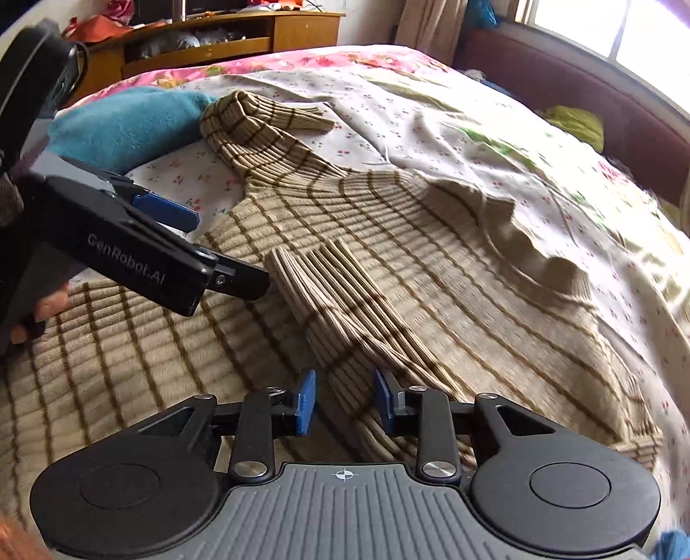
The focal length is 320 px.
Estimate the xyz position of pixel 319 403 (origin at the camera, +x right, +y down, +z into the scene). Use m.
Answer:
(-0.014, 0.057, 0.167)

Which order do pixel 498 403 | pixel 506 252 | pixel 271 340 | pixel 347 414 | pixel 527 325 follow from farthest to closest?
pixel 506 252
pixel 527 325
pixel 271 340
pixel 347 414
pixel 498 403

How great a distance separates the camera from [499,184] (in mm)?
383

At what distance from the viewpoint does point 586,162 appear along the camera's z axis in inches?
23.18

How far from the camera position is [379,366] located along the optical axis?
0.14 m

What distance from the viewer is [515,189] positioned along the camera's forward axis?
37.6 centimetres

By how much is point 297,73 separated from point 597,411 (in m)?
0.68

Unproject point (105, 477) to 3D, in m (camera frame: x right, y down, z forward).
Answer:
(-0.048, 0.036, 0.043)

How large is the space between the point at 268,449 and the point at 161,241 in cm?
8.4

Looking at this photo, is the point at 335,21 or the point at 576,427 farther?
the point at 335,21

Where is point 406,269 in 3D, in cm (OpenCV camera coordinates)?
(4.7, -2.3, 24.6)

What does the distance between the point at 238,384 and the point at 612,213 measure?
1.996 feet

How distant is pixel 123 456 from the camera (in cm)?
5.1

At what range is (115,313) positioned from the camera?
17.8 cm

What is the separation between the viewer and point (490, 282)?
9.88 inches

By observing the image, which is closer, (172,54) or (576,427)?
(576,427)

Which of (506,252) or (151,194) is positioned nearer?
(151,194)

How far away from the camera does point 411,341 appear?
179mm

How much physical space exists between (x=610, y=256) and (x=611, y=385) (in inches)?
9.93

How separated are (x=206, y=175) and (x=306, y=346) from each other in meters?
0.23

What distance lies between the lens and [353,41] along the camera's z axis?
1701mm

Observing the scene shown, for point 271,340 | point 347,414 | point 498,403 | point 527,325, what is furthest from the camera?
point 527,325

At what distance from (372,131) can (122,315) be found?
1.252ft
